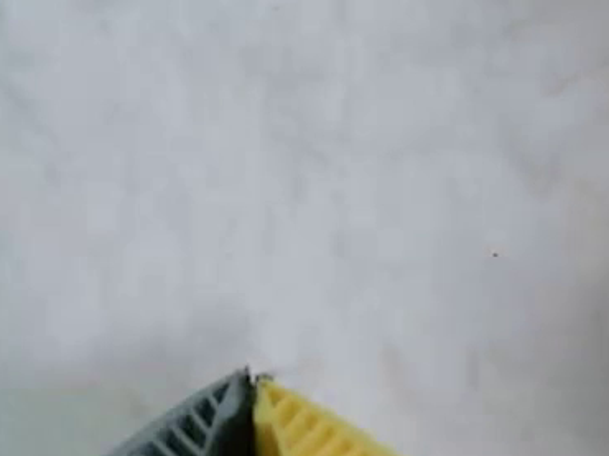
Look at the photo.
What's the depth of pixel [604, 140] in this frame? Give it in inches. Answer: 6.1 in
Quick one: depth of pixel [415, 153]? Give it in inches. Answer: 6.2 in
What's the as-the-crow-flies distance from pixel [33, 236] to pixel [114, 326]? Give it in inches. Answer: 1.1 in
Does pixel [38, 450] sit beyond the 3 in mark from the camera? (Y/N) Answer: Y
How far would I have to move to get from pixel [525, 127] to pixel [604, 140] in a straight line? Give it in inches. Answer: 0.6 in
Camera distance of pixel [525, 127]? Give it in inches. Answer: 6.2 in
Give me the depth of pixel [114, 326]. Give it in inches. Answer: 5.9 in
